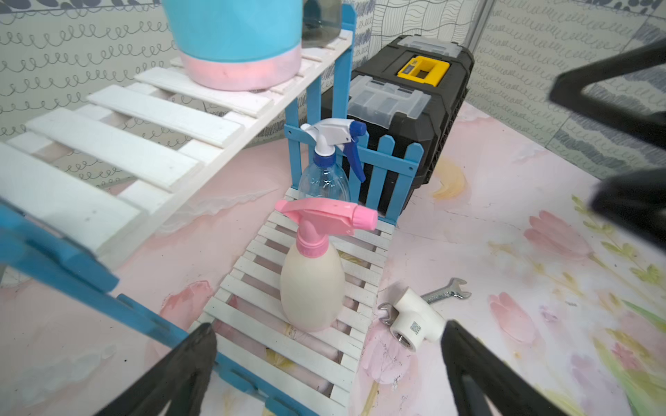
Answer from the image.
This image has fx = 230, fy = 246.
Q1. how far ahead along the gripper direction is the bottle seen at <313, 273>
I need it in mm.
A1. 112 millimeters.

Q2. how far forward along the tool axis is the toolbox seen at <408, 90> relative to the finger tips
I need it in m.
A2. 0.354 meters.

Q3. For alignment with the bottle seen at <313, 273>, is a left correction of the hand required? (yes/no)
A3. Yes.

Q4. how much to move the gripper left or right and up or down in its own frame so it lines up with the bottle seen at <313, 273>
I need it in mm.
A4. 15 millimeters to the left and 73 millimeters down.

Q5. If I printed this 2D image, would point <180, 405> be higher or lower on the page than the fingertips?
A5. Lower.

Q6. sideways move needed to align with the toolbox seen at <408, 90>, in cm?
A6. 12.9 centimeters to the right.

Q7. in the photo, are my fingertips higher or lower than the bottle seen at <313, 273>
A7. Lower.

